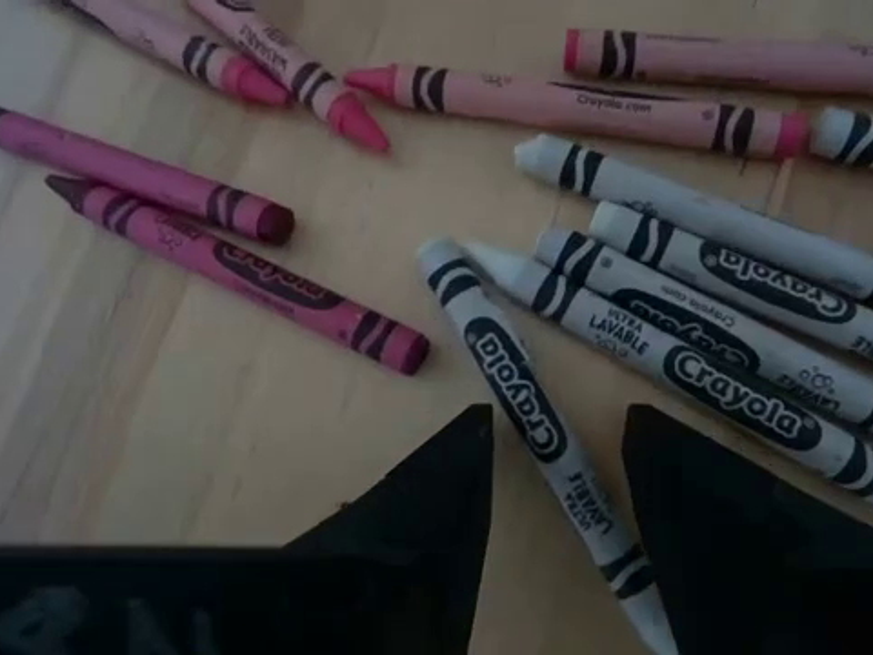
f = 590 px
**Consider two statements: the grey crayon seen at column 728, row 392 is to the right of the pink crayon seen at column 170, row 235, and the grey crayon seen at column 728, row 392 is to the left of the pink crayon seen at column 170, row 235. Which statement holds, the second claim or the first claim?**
the first claim

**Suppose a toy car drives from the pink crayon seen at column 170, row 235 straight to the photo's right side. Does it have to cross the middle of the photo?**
yes

